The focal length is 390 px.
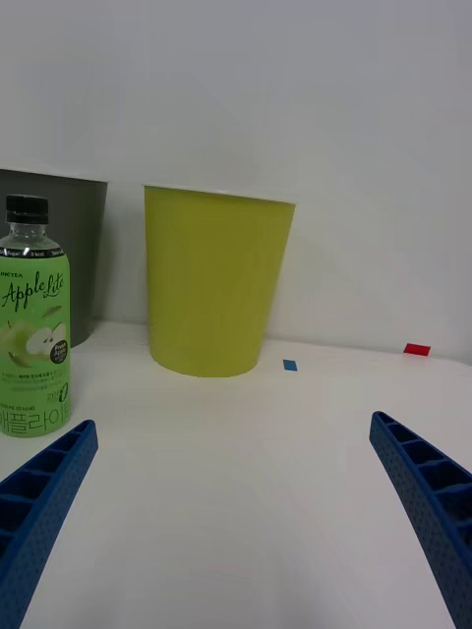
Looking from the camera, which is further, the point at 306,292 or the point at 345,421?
the point at 306,292

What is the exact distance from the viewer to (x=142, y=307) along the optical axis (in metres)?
0.650

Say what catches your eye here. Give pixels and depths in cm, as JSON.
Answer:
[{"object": "light green bin", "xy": [216, 285], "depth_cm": 45.5}, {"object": "gray bin", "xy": [82, 250], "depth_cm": 49.7}]

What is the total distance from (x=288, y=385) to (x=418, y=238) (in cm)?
32.5

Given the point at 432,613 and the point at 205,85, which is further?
the point at 205,85

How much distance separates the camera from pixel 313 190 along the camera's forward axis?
23.00 inches

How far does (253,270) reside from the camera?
0.462 meters

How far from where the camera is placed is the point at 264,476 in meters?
0.334

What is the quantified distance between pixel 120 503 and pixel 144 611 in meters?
0.083

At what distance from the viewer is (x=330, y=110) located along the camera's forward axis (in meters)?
0.545

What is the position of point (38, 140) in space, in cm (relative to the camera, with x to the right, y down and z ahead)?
(-28.7, -25.7, 55.9)

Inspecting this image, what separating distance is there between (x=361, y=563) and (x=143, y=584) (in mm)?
145

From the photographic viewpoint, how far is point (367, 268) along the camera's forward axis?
2.057 feet

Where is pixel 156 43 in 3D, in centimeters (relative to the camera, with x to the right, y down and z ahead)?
(-10.5, -36.8, 51.6)

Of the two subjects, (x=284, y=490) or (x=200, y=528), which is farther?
(x=284, y=490)

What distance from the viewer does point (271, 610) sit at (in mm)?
224

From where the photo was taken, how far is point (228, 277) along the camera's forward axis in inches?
17.86

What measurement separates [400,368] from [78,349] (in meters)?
0.489
